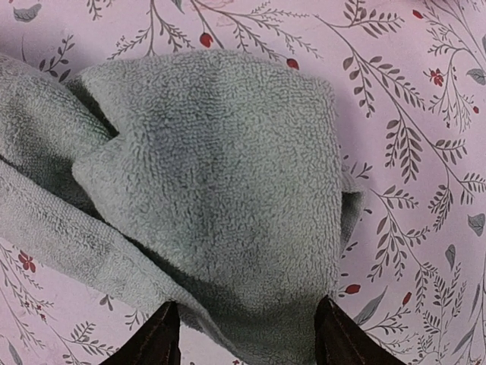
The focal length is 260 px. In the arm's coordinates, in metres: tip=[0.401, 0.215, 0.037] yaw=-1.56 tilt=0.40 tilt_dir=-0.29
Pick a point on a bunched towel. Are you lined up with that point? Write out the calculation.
Bunched towel: at (220, 175)
Where the gripper would land: (247, 313)
Offset right in the picture ≈ -0.008 m
Offset up in the picture ≈ 0.055 m
Picture right, in the arm's axes = (cos(yaw), sin(yaw)) = (cos(-1.56), sin(-1.56)) = (0.011, -1.000)
Picture up, in the arm's axes = (-sin(yaw), cos(yaw)) = (1.000, 0.011)
Move = offset right · picture right + offset up · picture up = -0.008 · (0.011, -1.000) + 0.055 · (1.000, 0.011) = (0.055, 0.009) m
Target = tip + move = (0.401, 0.215) + (0.055, 0.009) = (0.456, 0.224) m
Distance to move = √(0.055² + 0.009²) = 0.056 m
Lined up (within 0.02 m)? 0.056 ≥ 0.02, so no
